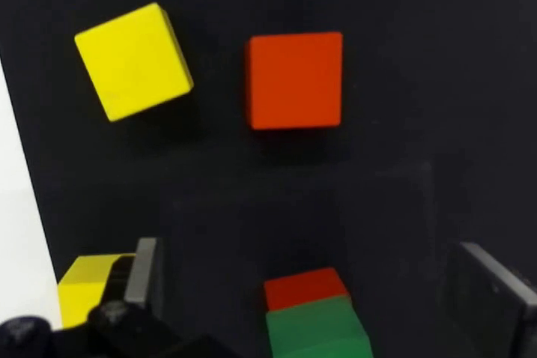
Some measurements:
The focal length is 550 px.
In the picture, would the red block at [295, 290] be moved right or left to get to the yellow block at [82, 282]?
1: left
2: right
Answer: 1
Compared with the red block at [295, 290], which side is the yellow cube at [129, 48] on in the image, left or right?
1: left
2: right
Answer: 1
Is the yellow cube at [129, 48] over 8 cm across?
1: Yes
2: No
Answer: 2
